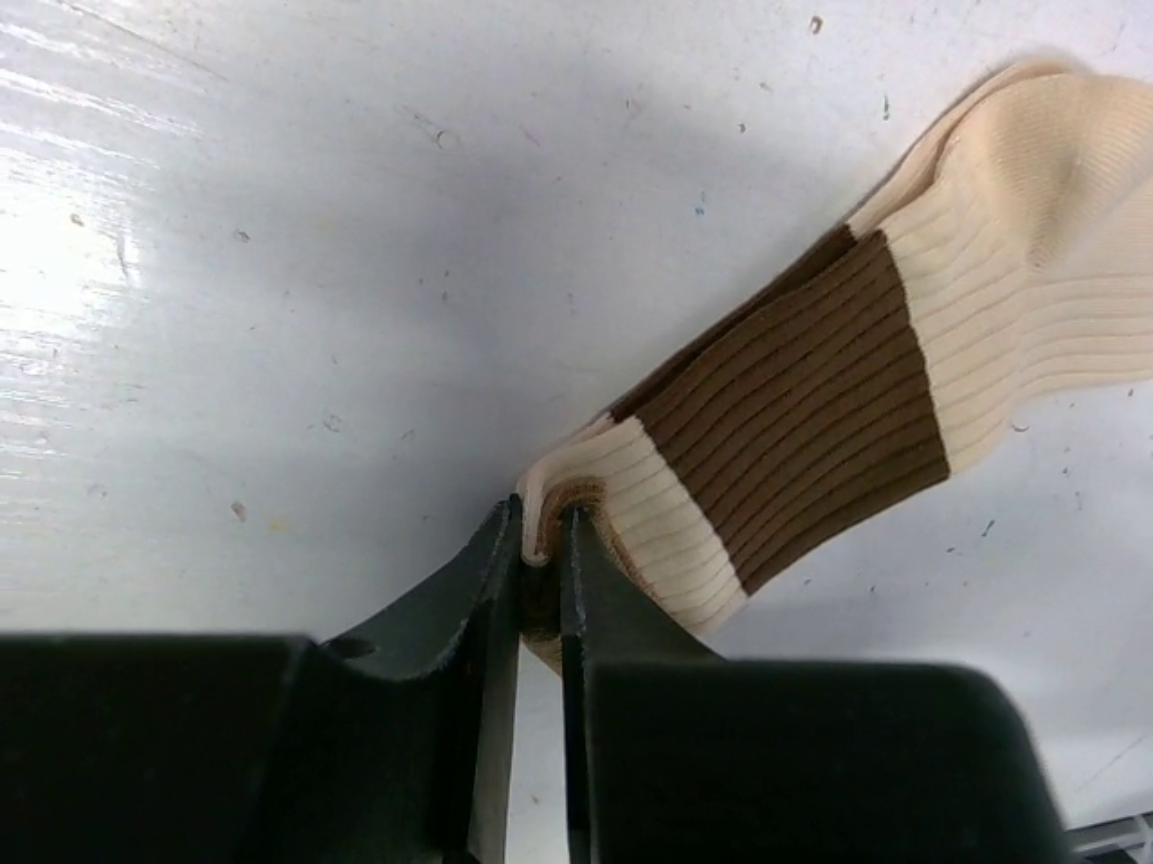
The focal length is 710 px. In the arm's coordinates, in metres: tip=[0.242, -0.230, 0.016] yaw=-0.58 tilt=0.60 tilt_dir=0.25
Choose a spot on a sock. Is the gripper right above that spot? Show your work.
Sock: at (862, 382)
Where the gripper would land: (531, 501)
Error right in the image ≈ 0.084 m
Error up in the image ≈ 0.018 m
Image right, in the arm's axes = (cos(yaw), sin(yaw)) = (cos(-0.58), sin(-0.58)) = (0.836, -0.548)
Image up, in the arm's axes = (-sin(yaw), cos(yaw)) = (0.548, 0.836)
Move = error right · image right + error up · image up = 0.084 · (0.836, -0.548) + 0.018 · (0.548, 0.836) = (0.080, -0.031) m
New position = tip + move = (0.242, -0.230) + (0.080, -0.031) = (0.322, -0.261) m
Distance to move = √(0.080² + (-0.031)²) = 0.086 m
Lined up (within 0.02 m)? 0.086 ≥ 0.02, so no
